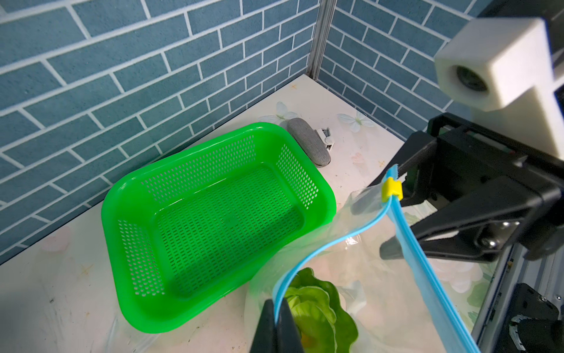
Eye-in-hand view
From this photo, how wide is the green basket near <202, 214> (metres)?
around 0.259 metres
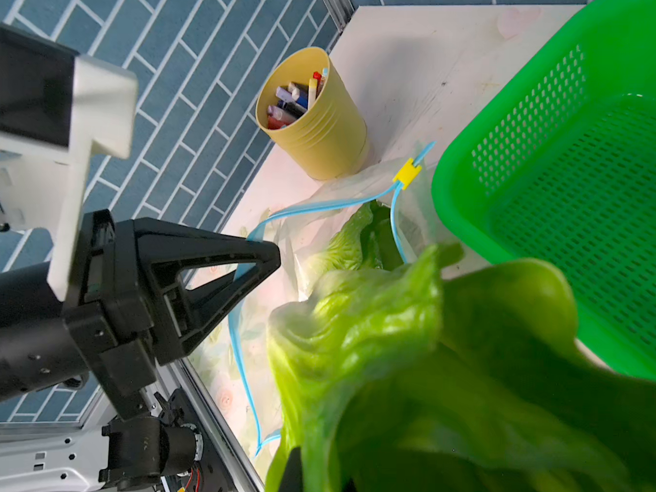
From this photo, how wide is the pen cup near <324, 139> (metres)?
around 0.111 metres
